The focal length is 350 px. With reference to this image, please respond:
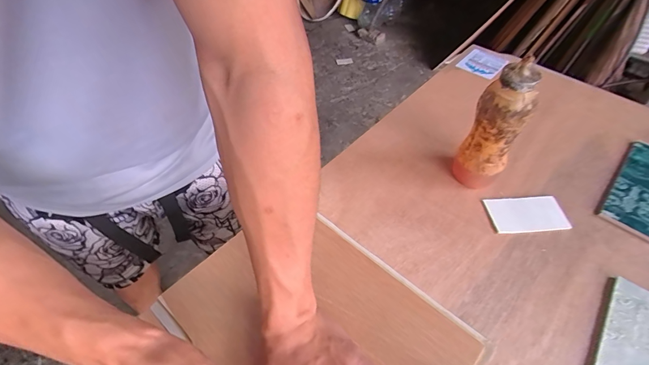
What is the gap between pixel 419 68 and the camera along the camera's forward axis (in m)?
2.13

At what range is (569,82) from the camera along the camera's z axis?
638 millimetres

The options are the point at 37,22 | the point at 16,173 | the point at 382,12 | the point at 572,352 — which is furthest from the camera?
the point at 382,12

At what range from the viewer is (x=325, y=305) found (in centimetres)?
36.6

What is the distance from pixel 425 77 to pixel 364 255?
1.88 m

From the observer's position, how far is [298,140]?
0.21 m

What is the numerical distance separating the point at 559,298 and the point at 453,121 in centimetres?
29.2

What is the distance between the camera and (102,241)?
1.710ft

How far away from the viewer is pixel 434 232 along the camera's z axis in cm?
43.3

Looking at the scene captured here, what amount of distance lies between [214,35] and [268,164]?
7.7 centimetres

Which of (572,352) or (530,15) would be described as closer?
(572,352)

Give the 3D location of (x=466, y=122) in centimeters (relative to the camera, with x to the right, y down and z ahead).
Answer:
(22.5, -9.5, 54.6)

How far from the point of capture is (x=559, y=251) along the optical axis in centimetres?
41.2

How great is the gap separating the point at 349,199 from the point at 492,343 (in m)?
0.23

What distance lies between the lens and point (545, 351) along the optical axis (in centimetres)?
34.1

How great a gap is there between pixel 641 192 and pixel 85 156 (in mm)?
670

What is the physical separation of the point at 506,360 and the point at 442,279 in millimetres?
95

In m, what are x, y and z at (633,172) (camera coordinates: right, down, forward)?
(0.433, -0.015, 0.485)

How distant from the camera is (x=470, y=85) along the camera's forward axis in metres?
0.63

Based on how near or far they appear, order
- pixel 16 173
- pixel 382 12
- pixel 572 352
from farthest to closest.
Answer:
pixel 382 12, pixel 16 173, pixel 572 352

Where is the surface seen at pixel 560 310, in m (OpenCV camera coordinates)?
(0.249, 0.135, 0.366)

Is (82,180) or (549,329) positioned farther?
(82,180)

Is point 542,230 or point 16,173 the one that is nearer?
point 16,173
